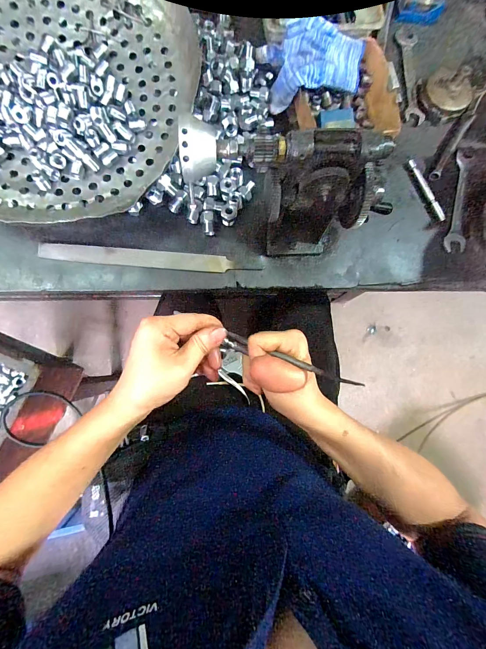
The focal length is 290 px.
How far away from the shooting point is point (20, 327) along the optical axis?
38.67 inches

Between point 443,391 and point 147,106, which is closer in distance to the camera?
point 147,106

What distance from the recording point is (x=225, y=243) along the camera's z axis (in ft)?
1.394

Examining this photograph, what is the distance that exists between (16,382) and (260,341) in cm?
42.1

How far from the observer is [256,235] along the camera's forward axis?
42.6cm

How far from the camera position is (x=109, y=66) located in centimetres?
38.3

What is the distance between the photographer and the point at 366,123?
458mm

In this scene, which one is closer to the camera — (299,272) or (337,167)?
(337,167)

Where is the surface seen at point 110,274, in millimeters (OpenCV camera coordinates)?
(-183, -69, 408)

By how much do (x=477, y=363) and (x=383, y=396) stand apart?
38.8cm

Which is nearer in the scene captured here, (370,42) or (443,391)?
(370,42)

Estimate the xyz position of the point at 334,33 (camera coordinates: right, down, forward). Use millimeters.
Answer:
(129, -409, 414)

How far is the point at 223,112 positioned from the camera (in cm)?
42.9

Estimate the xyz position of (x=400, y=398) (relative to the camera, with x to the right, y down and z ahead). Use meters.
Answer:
(0.553, 0.258, 1.034)

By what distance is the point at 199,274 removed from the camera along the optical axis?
42.0 cm

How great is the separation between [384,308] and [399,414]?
14.72 inches

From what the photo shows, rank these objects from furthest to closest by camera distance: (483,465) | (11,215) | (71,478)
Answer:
(483,465), (11,215), (71,478)

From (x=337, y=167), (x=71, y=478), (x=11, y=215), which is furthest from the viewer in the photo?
(x=11, y=215)

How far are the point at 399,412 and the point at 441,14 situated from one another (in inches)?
39.68

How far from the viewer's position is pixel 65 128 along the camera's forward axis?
0.347 metres

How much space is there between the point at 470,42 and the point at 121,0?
0.572 meters

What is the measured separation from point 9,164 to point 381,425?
1.145m

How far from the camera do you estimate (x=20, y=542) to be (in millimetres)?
253
